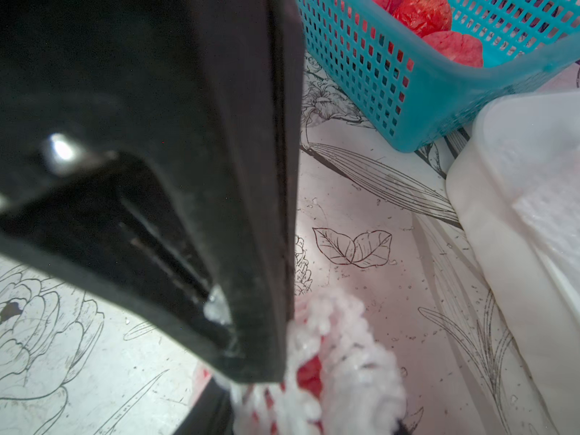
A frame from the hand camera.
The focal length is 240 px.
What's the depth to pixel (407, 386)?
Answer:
Somewhere near 0.163 meters.
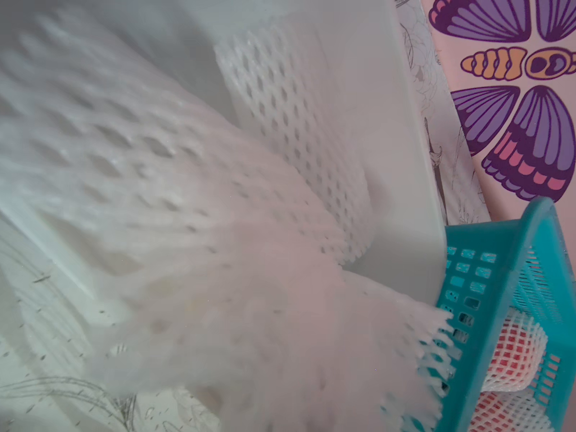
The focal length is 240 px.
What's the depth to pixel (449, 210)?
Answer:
Somewhere near 0.297 meters.
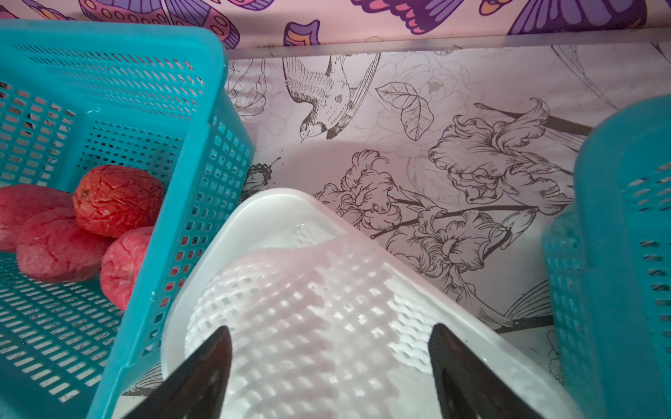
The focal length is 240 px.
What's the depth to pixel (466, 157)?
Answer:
Somewhere near 0.205 meters.
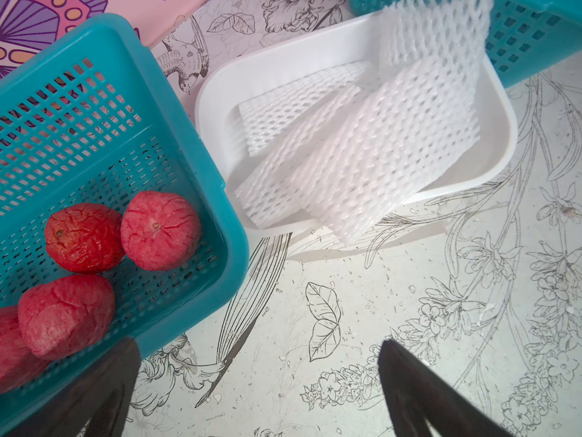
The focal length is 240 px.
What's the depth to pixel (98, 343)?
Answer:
Somewhere near 0.232 meters.
